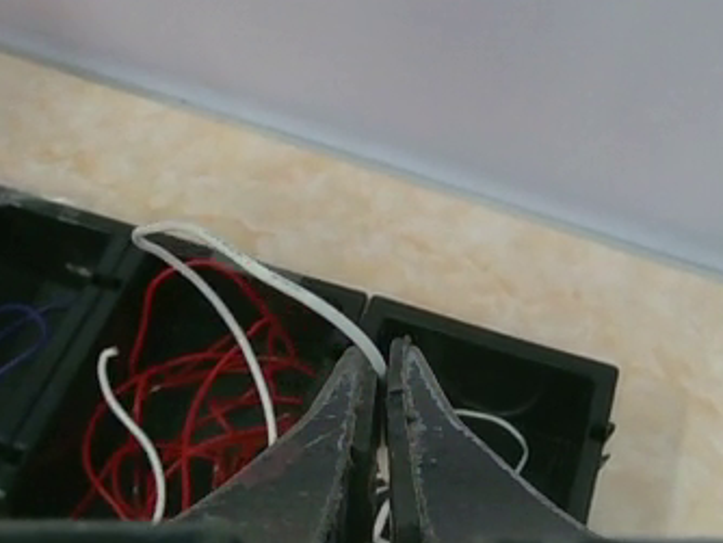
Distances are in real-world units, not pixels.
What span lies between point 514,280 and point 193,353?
189 mm

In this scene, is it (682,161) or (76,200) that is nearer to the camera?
(682,161)

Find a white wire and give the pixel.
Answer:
(284,286)

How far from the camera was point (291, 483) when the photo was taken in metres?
0.09

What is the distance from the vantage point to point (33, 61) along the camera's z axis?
59.9cm

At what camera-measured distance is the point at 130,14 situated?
0.55 m

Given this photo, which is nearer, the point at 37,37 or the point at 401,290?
the point at 401,290

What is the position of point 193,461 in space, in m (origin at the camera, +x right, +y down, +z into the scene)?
(-0.083, 0.095, 0.431)

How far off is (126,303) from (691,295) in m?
0.32

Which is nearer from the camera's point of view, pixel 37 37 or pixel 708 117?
pixel 708 117

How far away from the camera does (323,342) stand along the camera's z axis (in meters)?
0.43

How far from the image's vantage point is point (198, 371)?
1.517ft

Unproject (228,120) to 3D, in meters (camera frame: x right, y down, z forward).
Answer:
(-0.088, -0.101, 0.569)

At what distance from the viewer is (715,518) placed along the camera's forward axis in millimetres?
426

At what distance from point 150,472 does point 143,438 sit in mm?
23

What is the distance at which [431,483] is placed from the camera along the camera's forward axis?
0.09 meters

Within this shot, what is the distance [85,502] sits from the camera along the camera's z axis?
41.8 centimetres

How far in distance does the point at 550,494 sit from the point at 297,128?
0.29m
